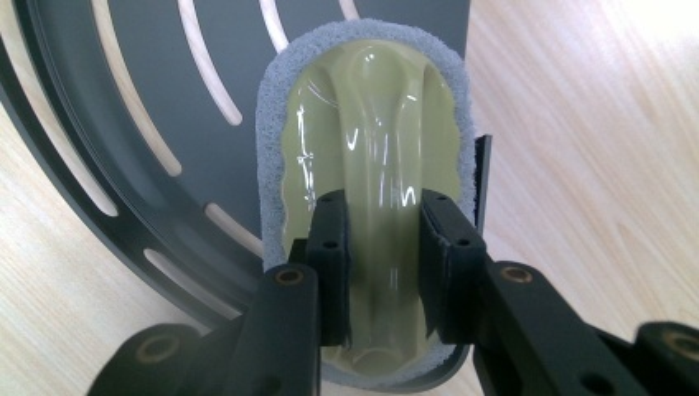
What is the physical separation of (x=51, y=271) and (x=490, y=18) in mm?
268

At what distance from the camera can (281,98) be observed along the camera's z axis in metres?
0.109

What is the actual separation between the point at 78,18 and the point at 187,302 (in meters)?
0.147

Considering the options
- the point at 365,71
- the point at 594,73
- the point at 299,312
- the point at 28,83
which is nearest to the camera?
the point at 299,312

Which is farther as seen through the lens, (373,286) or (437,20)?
(437,20)

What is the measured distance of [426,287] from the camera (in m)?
0.088

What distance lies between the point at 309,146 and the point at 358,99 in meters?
0.021

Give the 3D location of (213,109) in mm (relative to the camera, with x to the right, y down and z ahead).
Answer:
(-70, -45, 184)

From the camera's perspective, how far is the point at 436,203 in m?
0.093

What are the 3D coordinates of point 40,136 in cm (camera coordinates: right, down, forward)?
(-12.7, -2.5, 14.7)

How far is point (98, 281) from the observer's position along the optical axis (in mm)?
184

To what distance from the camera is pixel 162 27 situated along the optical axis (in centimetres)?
17.8

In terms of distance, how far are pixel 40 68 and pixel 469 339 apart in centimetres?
21.8

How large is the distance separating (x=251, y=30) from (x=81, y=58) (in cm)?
8.4

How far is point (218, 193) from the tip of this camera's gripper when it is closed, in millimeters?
107

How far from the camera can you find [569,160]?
0.691 ft

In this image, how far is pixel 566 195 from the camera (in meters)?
0.212

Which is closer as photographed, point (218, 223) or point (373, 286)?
point (373, 286)

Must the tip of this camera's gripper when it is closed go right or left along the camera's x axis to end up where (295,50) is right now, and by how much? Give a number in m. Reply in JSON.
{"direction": "left", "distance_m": 0.025}

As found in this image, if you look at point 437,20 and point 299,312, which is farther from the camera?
point 437,20

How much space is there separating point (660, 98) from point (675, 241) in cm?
8.9

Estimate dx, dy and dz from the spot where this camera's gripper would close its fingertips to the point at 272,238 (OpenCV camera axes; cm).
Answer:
(-3.6, 0.8, 1.5)

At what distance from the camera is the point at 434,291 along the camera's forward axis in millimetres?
82

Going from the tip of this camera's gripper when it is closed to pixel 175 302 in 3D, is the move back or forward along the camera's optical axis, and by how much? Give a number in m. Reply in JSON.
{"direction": "forward", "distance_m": 0.041}

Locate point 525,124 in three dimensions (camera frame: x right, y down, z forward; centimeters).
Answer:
(10.2, -4.2, 20.6)

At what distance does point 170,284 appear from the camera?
0.158 m

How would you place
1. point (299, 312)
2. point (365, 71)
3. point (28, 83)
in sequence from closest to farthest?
point (299, 312) → point (365, 71) → point (28, 83)
